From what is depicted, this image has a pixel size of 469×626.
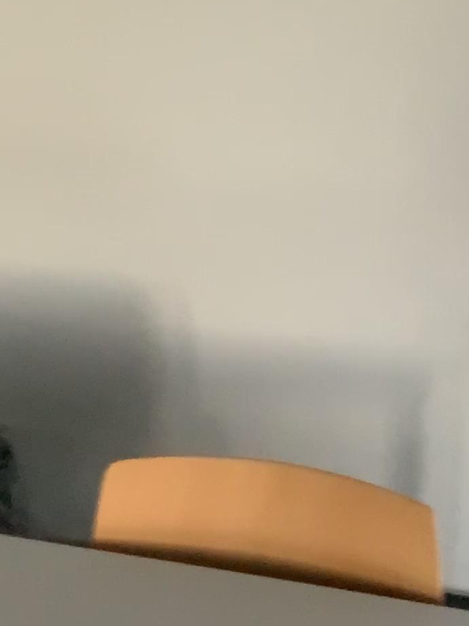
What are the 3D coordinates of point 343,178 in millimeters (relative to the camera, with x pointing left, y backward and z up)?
(-190, -1899, 235)

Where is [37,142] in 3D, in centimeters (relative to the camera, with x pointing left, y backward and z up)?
(36, -202, 31)

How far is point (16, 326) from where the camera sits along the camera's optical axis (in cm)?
222

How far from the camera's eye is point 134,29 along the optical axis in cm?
187

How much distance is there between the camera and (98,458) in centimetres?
230

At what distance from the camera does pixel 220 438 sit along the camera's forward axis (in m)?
2.22

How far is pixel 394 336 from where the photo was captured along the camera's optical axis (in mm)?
2012

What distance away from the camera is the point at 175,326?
212 centimetres

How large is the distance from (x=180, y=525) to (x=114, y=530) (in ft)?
0.27

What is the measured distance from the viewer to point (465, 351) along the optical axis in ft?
6.53

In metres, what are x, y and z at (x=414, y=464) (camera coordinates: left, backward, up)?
(-0.35, -2.12, -0.29)

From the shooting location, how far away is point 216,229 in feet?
6.58

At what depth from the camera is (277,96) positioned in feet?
6.11
